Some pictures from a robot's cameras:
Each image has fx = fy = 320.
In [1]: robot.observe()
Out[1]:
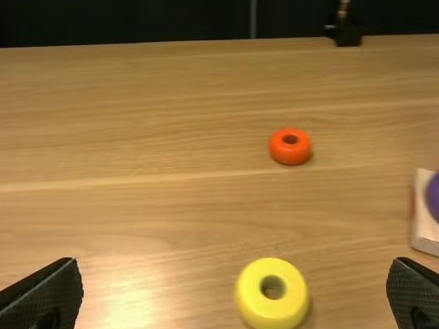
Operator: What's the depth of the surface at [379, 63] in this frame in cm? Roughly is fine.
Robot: 50 cm
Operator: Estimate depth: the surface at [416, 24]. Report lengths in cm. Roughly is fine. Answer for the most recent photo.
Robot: 61 cm
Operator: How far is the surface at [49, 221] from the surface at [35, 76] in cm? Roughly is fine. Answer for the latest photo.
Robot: 30 cm
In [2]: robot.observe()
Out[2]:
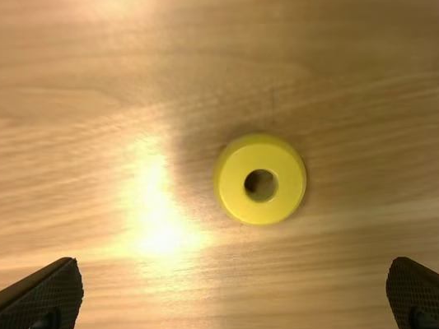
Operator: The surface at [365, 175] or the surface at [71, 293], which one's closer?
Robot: the surface at [71, 293]
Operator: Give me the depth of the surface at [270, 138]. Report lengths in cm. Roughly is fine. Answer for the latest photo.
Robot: 16 cm
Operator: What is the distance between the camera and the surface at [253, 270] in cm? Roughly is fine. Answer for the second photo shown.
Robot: 19 cm
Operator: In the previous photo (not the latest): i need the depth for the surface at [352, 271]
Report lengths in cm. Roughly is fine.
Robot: 23 cm
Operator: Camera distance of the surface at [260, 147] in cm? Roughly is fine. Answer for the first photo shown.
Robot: 35 cm
